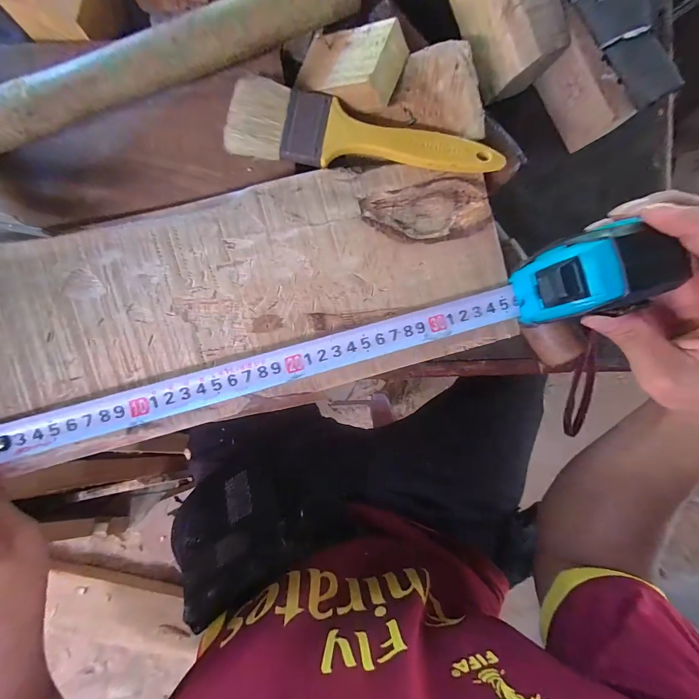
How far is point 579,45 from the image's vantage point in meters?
0.228

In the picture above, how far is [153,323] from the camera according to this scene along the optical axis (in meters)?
0.213

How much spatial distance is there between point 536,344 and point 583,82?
186 millimetres

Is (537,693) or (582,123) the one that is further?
(582,123)

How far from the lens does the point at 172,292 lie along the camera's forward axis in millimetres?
214

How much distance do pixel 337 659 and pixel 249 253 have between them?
0.270 meters

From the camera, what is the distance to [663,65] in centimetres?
21.0

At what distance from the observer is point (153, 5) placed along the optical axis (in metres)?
0.230

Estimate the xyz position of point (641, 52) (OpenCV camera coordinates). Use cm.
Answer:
(18.7, -18.9, 21.5)

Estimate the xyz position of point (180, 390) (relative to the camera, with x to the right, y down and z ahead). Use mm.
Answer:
(-108, 26, 214)

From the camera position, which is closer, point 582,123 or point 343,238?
point 343,238

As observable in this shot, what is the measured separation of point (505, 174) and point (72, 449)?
0.339 metres

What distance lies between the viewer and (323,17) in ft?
0.711

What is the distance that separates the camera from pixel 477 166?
21.9 cm

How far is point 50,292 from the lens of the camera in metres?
0.208

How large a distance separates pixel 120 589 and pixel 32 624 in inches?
33.83

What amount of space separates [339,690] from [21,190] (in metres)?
0.355

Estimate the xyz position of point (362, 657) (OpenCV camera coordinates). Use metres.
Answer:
(0.008, 0.199, 0.218)

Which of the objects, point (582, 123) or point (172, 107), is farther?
point (582, 123)

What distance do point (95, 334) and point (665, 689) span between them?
408mm

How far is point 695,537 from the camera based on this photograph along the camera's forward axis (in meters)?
1.028
